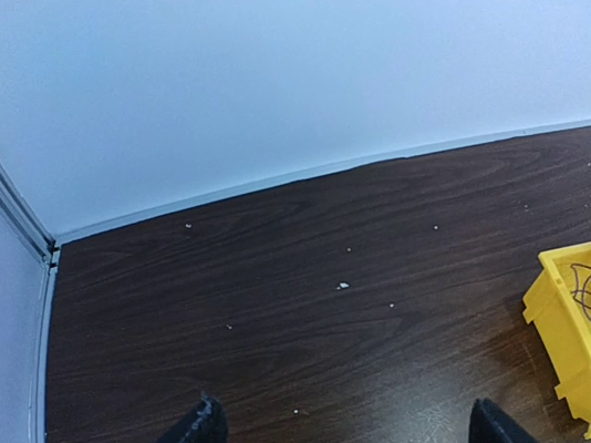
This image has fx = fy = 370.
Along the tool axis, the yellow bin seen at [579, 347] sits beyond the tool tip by 14.5 cm.
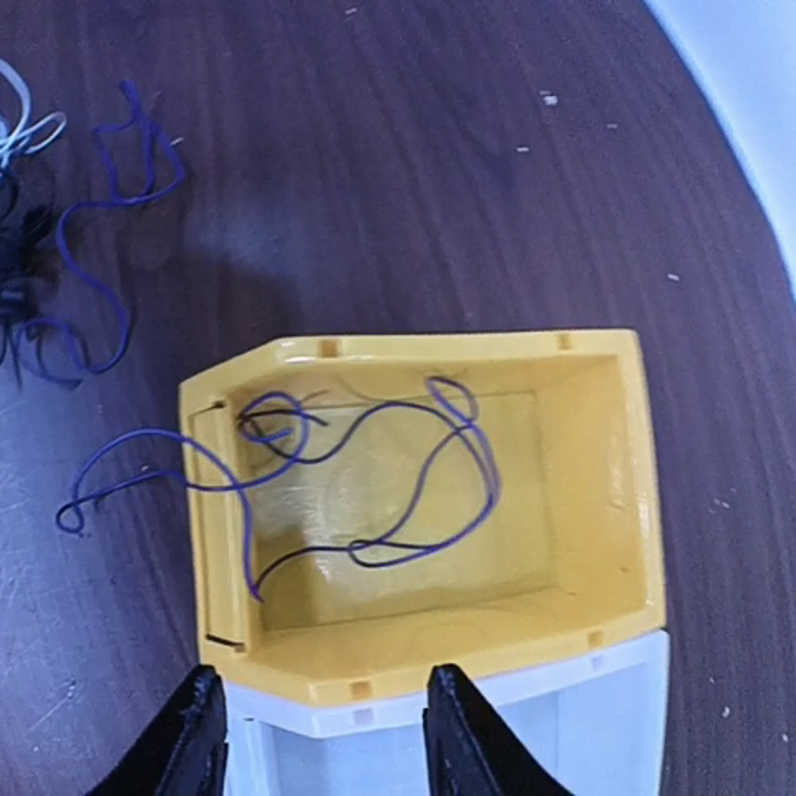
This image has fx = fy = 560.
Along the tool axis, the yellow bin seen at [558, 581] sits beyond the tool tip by 12.9 cm.
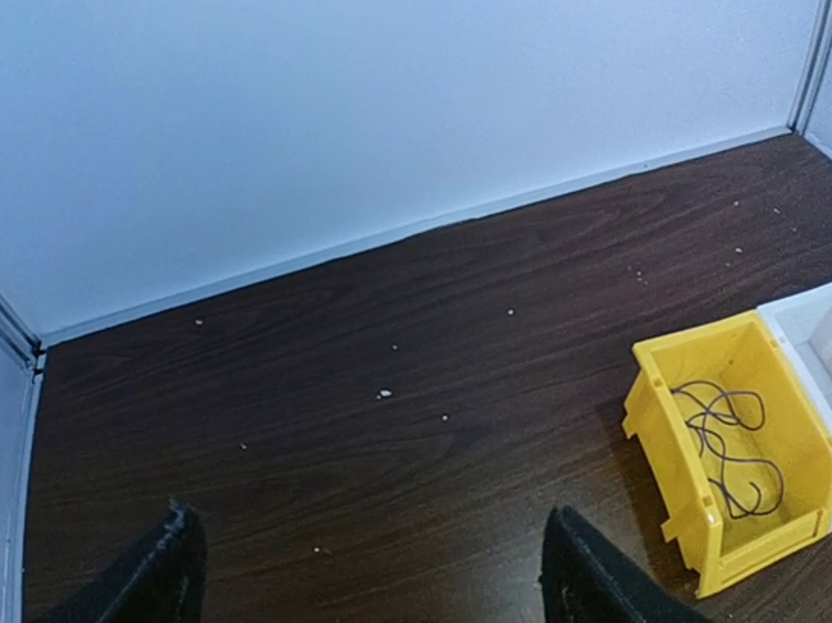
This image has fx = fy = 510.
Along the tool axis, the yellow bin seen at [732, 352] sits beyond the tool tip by 22.3 cm.
